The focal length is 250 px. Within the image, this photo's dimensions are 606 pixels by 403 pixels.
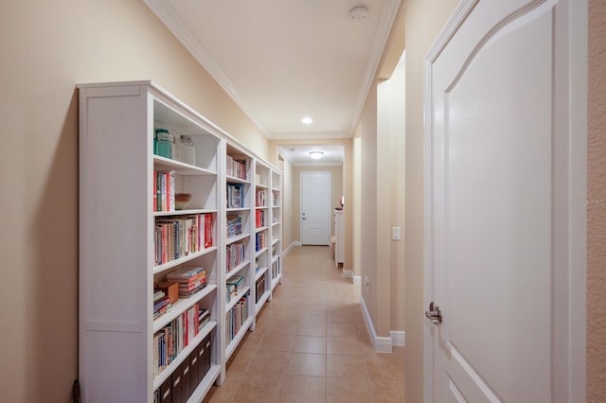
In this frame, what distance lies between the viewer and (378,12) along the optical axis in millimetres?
1807

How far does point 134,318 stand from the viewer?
115 cm

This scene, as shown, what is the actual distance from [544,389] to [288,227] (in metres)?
6.67

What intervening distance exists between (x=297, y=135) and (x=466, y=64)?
417 centimetres

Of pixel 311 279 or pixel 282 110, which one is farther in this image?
pixel 311 279

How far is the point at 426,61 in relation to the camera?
113cm

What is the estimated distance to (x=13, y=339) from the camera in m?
0.94

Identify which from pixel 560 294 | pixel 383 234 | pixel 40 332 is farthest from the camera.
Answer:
pixel 383 234

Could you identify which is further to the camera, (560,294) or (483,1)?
(483,1)

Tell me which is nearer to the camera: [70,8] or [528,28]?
[528,28]

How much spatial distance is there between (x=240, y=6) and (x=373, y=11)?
93cm

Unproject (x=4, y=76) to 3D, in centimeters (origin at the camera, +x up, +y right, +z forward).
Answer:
(45, -108, 91)

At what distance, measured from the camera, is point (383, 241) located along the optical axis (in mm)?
2359

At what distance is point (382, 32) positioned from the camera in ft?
6.48

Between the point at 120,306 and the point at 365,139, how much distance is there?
288 cm

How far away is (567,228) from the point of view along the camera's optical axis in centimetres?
49

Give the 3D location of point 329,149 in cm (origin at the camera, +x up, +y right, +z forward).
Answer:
(128, 64, 627)

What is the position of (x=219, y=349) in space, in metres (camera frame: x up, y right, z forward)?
(-1.12, -0.63, 1.92)

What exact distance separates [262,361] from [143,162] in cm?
192

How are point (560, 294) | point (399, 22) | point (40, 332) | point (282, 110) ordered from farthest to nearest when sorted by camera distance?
point (282, 110) → point (399, 22) → point (40, 332) → point (560, 294)

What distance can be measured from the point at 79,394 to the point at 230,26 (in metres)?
2.40

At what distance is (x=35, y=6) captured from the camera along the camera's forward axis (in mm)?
1014

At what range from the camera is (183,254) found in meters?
1.53
